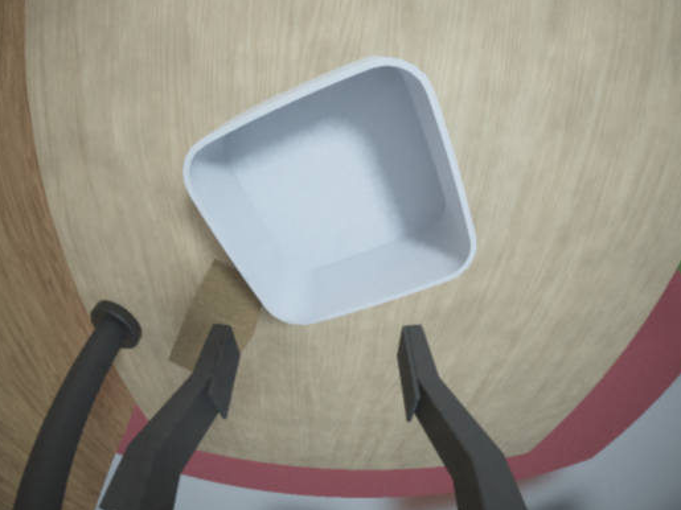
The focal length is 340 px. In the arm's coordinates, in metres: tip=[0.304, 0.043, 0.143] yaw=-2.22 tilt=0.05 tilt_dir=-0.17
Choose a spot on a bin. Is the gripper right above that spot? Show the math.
Bin: at (337, 192)
Where the gripper would land: (331, 176)
Error right in the picture: about 0.005 m
Error up in the picture: about -0.016 m
Picture right, in the arm's axes = (cos(yaw), sin(yaw)) = (cos(-2.22), sin(-2.22)) = (-0.605, -0.797)
Picture up, in the arm's axes = (-sin(yaw), cos(yaw)) = (0.797, -0.605)
Move = error right * picture right + error up * picture up = 0.005 * (-0.605, -0.797) + (-0.016) * (0.797, -0.605) = (-0.016, 0.006) m
Goal = tip + move = (0.304, 0.043) + (-0.016, 0.006) = (0.288, 0.049) m
Length of the move = sqrt((-0.016)^2 + 0.006^2) = 0.017 m
Lined up (within 0.02 m)? 0.017 < 0.02, so yes
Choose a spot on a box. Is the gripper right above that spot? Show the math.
Box: at (217, 305)
Where the gripper would land: (331, 176)
Error right in the picture: about -0.115 m
Error up in the picture: about -0.113 m
Picture right, in the arm's axes = (cos(yaw), sin(yaw)) = (cos(-2.22), sin(-2.22)) = (-0.605, -0.797)
Picture up, in the arm's axes = (-sin(yaw), cos(yaw)) = (0.797, -0.605)
Move = error right * picture right + error up * picture up = -0.115 * (-0.605, -0.797) + (-0.113) * (0.797, -0.605) = (-0.020, 0.160) m
Goal = tip + move = (0.304, 0.043) + (-0.020, 0.160) = (0.284, 0.203) m
Length of the move = sqrt((-0.020)^2 + 0.160^2) = 0.161 m
Lined up (within 0.02 m)? 0.161 >= 0.02, so no
